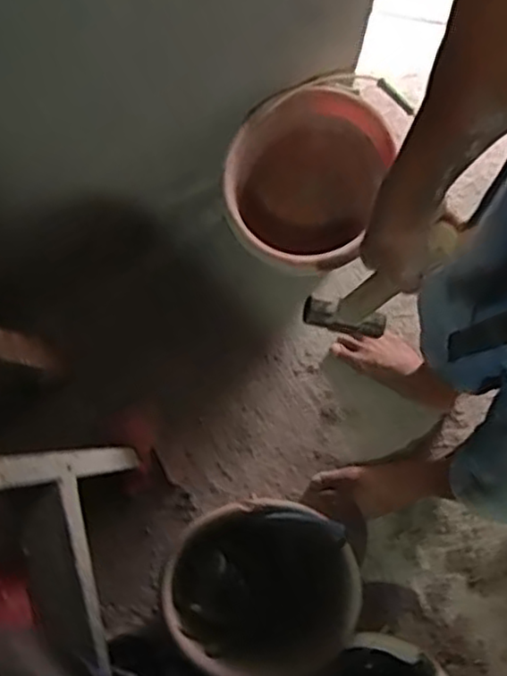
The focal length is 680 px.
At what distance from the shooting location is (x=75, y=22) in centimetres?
88.5

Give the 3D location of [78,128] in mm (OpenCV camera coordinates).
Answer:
(-258, -305, 1022)

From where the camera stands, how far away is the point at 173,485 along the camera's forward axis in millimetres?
1169

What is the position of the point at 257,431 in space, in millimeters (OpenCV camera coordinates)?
(6, 168, 1211)

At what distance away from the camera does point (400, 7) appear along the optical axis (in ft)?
5.114

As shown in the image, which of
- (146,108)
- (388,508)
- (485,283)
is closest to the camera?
(485,283)

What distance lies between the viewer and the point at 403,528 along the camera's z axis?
1.173 m

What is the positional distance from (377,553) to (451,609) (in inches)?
6.08

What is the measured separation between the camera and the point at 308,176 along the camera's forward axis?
1210 millimetres

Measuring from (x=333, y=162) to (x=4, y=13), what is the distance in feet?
1.890

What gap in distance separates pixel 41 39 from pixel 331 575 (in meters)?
0.830

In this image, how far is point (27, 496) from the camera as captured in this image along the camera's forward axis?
0.821 metres

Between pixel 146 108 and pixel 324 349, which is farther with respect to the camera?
pixel 324 349

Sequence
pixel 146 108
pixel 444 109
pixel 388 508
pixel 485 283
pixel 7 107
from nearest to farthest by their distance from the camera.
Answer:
pixel 444 109 → pixel 485 283 → pixel 7 107 → pixel 146 108 → pixel 388 508

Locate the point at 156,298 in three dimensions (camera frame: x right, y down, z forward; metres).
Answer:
(-0.177, -0.070, 1.240)

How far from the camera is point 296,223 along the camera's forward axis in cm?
126.1

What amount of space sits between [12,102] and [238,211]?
0.366 meters

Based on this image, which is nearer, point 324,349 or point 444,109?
point 444,109

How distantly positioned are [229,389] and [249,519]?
0.287m

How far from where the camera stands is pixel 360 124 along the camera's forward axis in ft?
3.847

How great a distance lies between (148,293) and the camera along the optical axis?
123.0 centimetres

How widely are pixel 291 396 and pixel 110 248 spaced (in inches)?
16.29

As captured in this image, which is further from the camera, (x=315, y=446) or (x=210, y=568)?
(x=315, y=446)
